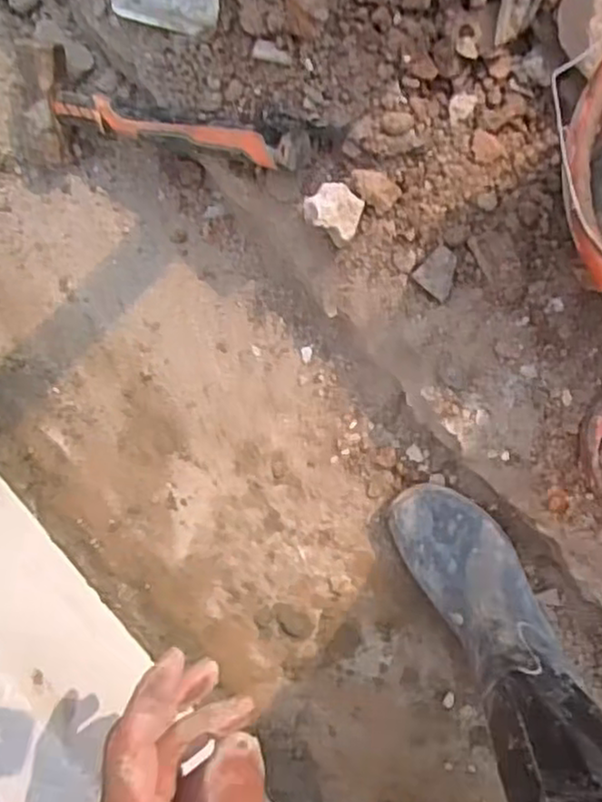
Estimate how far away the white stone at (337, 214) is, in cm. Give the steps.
Opposite edges: (305, 197), (354, 236)
Physical span parallel to the image plane ~ 5.7 cm
Apparent span = sqrt((354 - 305)**2 + (236 - 197)**2) = 63 px
Focal length ~ 710 px
Depth = focal length * physical span / apparent span = 710 * 5.7 / 63 = 64.2 cm
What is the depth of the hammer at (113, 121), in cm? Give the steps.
Opposite edges: (24, 73), (308, 161)
Physical span parallel to the image plane ~ 27.1 cm
Apparent span = sqrt((308 - 24)**2 + (161 - 73)**2) = 297 px
Depth = focal length * physical span / apparent span = 710 * 27.1 / 297 = 64.8 cm
